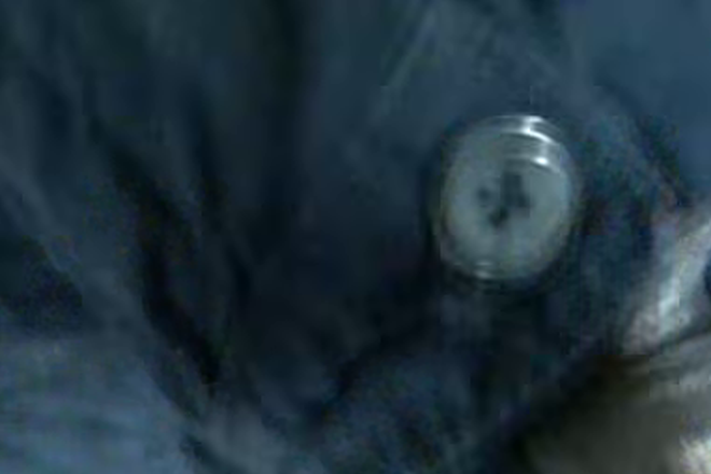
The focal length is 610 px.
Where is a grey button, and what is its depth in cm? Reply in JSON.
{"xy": [504, 193], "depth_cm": 12.0}
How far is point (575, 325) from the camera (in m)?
0.123
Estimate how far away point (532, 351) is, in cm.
12.9
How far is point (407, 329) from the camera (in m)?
0.140
